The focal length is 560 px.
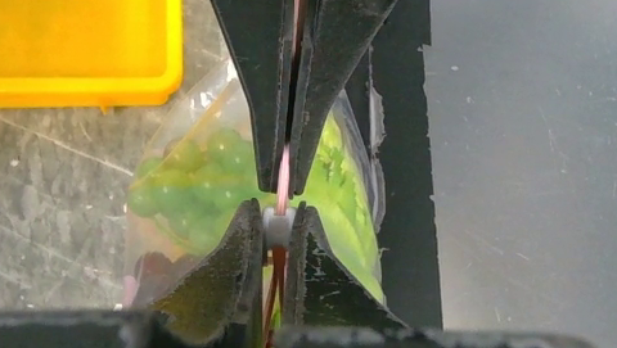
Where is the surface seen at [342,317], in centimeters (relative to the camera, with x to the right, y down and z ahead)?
(0.5, 2.0, 7.8)

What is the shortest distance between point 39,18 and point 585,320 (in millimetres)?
530

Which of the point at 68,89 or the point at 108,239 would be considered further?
the point at 108,239

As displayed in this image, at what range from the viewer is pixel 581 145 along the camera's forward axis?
20.40 inches

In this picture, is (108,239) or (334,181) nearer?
(334,181)

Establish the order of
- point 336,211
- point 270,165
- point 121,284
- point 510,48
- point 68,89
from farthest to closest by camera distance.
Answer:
point 510,48 → point 121,284 → point 68,89 → point 336,211 → point 270,165

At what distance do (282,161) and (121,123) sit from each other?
0.332m

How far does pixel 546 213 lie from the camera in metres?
0.492

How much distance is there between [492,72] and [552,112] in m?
0.068

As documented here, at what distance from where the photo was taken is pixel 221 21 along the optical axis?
0.389 ft

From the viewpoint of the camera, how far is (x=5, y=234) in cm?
41.6

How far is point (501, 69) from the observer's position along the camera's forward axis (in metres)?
0.527

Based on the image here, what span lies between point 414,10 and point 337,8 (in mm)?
442

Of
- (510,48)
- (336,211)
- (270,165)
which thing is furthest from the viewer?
(510,48)

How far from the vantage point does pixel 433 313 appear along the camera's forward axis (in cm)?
44.8

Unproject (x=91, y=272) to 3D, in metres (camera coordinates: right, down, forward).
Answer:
(-0.163, 0.074, 0.419)

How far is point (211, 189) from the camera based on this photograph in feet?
0.796

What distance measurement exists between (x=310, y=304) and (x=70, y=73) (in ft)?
1.436

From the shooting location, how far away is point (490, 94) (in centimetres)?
51.6

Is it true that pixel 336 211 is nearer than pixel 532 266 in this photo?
Yes

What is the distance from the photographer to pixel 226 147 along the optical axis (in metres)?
0.242

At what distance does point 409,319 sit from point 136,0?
0.358 m

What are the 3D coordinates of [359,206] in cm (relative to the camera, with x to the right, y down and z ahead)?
(2.1, 1.3, 22.9)
